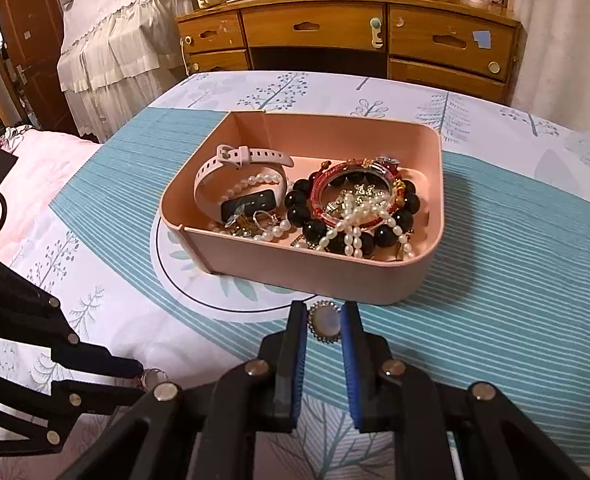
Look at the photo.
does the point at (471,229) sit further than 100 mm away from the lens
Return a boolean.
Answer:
True
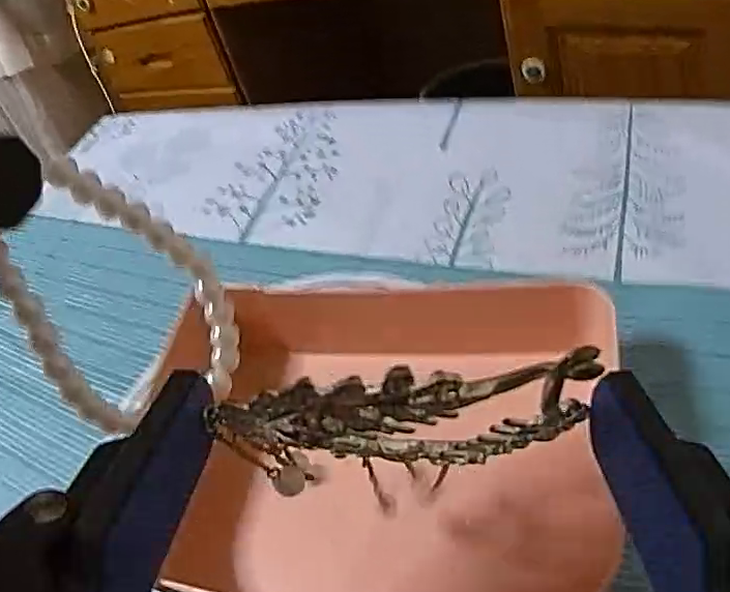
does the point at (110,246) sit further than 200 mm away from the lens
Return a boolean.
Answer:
True
